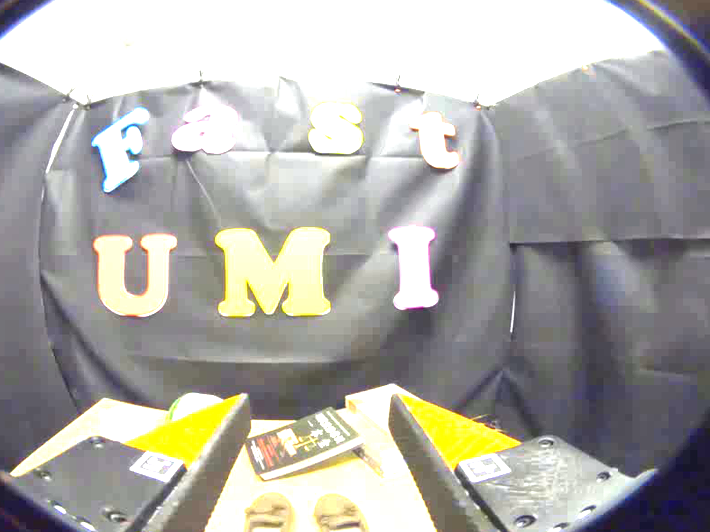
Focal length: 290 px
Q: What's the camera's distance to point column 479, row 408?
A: It's 0.981 metres away.
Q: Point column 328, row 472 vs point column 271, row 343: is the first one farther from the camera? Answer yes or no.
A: No
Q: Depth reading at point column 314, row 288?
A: Somewhere near 0.906 metres.
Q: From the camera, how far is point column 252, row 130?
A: 0.906 metres from the camera.
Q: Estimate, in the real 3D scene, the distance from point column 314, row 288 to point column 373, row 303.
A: Just about 0.200 metres.
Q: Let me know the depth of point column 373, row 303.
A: Approximately 0.935 metres.
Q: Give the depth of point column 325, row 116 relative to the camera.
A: Looks like 0.982 metres.
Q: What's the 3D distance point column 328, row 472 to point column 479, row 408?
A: Around 0.755 metres, point to point.
